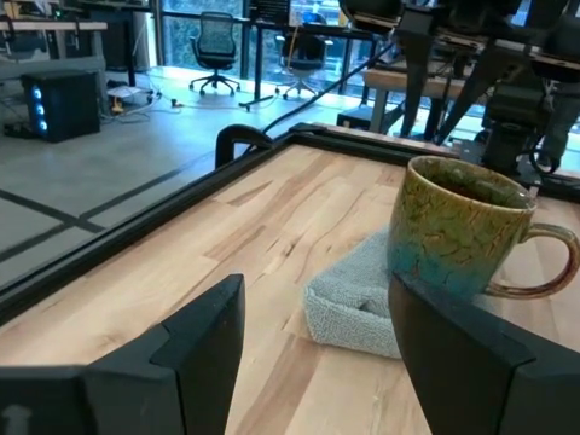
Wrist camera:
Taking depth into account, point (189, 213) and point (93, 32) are three hundred nine centimetres apart.
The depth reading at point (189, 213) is forty-seven centimetres.
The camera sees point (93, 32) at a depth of two hundred eighty-eight centimetres.
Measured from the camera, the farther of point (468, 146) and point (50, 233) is point (50, 233).
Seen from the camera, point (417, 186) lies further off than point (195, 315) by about twenty-three centimetres.
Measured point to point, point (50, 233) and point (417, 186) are one hundred seventy-nine centimetres apart.
